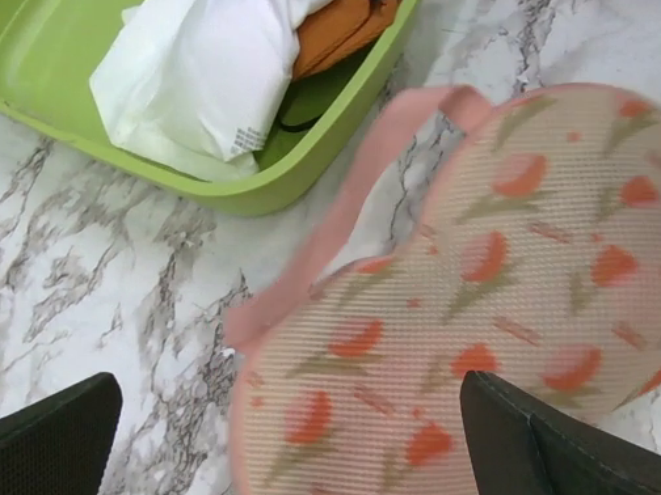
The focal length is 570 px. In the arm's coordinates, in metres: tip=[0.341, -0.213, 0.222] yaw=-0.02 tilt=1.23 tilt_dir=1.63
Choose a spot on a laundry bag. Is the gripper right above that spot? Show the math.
Laundry bag: at (556, 284)
Going straight down, the gripper lands at: (352, 445)
Error right in the picture ≈ 0.100 m
Error up in the picture ≈ 0.070 m
Picture right, in the arm's axes = (cos(yaw), sin(yaw)) = (cos(-0.02), sin(-0.02)) = (1.000, -0.020)
Picture up, in the arm's axes = (-sin(yaw), cos(yaw)) = (0.020, 1.000)
Move = error right · picture right + error up · picture up = 0.100 · (1.000, -0.020) + 0.070 · (0.020, 1.000) = (0.101, 0.068) m
New position = tip + move = (0.341, -0.213) + (0.101, 0.068) = (0.442, -0.145) m
Length of the move = √(0.101² + 0.068²) = 0.122 m
Lined up (within 0.02 m)? 0.122 ≥ 0.02, so no
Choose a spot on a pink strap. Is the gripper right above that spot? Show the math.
Pink strap: at (429, 101)
Going straight down, the gripper lands at: (352, 445)
Error right in the picture ≈ 0.047 m
Error up in the picture ≈ 0.165 m
Picture right, in the arm's axes = (cos(yaw), sin(yaw)) = (cos(-0.02), sin(-0.02)) = (1.000, -0.020)
Picture up, in the arm's axes = (-sin(yaw), cos(yaw)) = (0.020, 1.000)
Move = error right · picture right + error up · picture up = 0.047 · (1.000, -0.020) + 0.165 · (0.020, 1.000) = (0.050, 0.164) m
New position = tip + move = (0.341, -0.213) + (0.050, 0.164) = (0.391, -0.049) m
Length of the move = √(0.050² + 0.164²) = 0.171 m
Lined up (within 0.02 m)? 0.171 ≥ 0.02, so no
